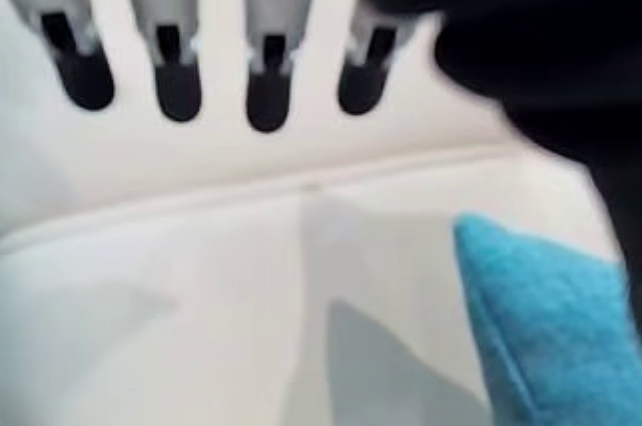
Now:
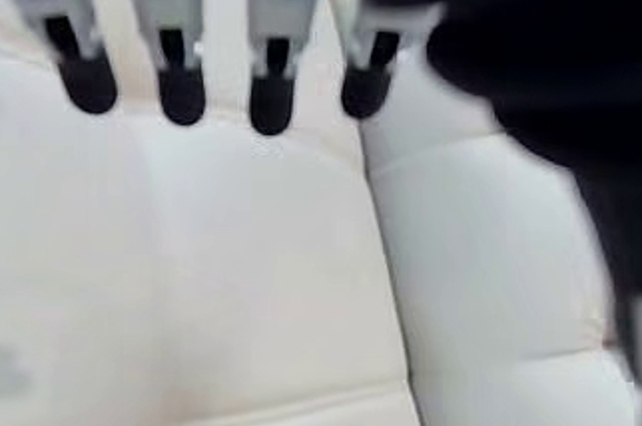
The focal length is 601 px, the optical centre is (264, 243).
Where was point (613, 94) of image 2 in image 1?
on the gripper
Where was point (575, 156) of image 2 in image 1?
on the gripper
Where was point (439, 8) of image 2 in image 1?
on the gripper
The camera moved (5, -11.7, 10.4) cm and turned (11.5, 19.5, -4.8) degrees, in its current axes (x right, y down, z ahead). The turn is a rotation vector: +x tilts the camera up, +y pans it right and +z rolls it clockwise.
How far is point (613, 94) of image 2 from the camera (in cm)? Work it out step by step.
Match in image 1: it moves with the camera, so can't triangulate
Depth by eye ≈ 6.7 cm
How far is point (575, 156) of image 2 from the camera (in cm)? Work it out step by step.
Match in image 1: it moves with the camera, so can't triangulate
Depth by eye ≈ 8.0 cm
